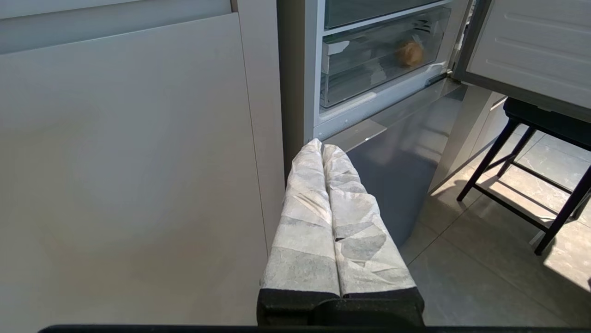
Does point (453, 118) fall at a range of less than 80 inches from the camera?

yep

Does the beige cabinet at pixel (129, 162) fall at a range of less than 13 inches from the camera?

nope

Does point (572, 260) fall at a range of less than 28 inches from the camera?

nope

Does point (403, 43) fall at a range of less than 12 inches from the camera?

nope

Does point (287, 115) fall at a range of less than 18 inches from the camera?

nope

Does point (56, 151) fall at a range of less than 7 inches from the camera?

nope

